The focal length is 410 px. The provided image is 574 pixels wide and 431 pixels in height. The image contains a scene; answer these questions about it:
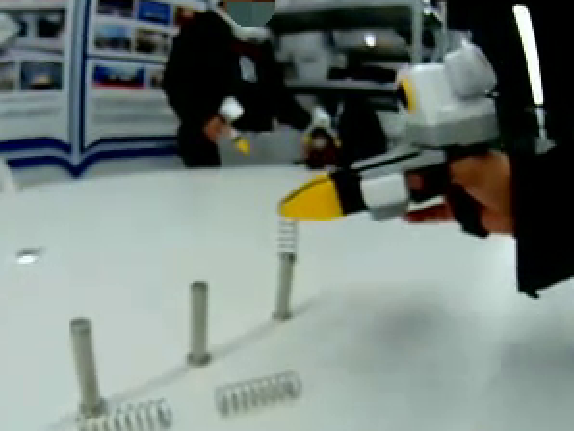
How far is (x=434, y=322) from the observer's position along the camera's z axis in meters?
0.364

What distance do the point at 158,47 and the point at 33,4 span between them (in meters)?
0.911

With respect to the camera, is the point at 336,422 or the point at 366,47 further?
the point at 366,47

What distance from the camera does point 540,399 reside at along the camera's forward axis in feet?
0.795

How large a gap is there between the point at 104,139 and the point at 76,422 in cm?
239.8

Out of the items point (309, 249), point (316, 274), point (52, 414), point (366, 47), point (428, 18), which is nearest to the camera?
point (52, 414)

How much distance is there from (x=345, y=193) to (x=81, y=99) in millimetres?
2286

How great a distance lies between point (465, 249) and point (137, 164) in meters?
2.297

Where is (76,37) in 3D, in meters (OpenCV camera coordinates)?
(-1.168, -1.075, 1.979)

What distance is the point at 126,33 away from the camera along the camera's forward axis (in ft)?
7.366

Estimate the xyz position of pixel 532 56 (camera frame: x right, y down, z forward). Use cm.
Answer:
(271.3, -178.4, 364.1)

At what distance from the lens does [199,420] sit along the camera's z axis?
207 millimetres

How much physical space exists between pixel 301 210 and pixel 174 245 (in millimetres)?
277

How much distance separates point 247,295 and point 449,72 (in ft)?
0.887

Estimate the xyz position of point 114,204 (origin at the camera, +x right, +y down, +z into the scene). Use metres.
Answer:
(-0.336, -0.026, 0.751)

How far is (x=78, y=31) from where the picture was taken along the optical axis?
198.0cm

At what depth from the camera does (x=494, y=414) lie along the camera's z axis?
226mm

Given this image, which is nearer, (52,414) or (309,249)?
(52,414)

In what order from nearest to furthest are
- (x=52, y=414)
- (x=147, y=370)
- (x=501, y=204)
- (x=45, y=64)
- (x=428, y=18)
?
(x=52, y=414) < (x=147, y=370) < (x=501, y=204) < (x=45, y=64) < (x=428, y=18)

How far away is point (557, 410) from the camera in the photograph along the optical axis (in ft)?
0.742

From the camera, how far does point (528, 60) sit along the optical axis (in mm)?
3684

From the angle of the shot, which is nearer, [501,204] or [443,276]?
[501,204]

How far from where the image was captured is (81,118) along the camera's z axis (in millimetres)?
2133
